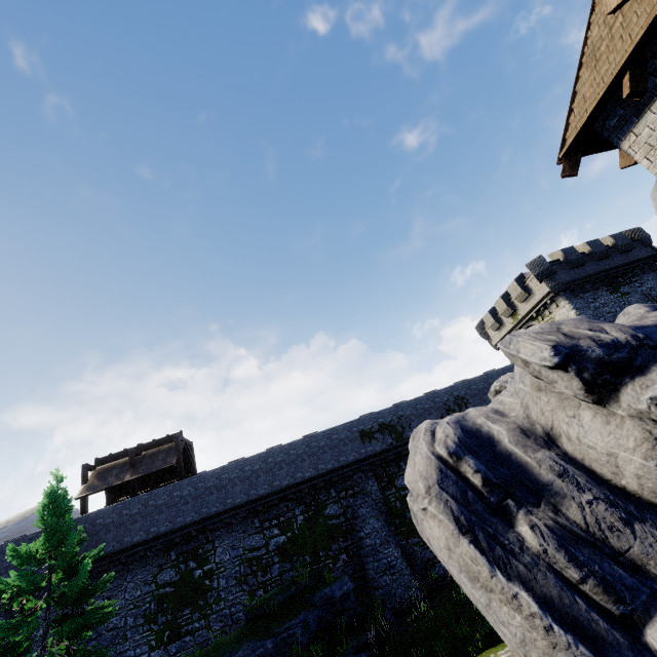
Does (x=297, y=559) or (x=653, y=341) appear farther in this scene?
(x=297, y=559)

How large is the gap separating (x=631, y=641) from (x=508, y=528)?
1.01 meters

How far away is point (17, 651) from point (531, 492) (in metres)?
17.3

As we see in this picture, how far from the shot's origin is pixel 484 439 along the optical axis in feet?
13.5

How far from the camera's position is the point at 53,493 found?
46.3ft

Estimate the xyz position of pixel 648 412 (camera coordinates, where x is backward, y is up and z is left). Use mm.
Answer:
(-2699, -687, -2628)

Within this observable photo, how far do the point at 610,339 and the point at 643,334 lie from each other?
33cm

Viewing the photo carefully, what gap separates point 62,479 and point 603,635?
62.8 feet

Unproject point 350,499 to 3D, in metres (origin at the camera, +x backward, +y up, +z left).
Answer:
(-20.98, -10.92, -1.41)

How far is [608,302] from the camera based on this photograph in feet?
83.1

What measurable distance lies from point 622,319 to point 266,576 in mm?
21549

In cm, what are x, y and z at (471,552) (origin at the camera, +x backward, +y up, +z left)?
(-326, -223, -142)

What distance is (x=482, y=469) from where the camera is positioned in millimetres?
3670

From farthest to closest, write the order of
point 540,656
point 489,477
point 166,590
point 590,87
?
point 166,590, point 590,87, point 489,477, point 540,656

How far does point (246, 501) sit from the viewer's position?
66.6 ft

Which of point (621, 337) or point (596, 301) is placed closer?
point (621, 337)

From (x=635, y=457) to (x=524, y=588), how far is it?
1516 millimetres

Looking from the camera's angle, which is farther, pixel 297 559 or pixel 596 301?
pixel 596 301

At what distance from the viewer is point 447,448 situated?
4043 mm

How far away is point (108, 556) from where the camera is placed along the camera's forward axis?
18.9 m

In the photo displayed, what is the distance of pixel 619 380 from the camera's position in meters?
2.94

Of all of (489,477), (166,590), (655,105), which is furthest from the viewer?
(166,590)

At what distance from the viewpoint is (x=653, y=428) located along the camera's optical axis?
2.82 meters
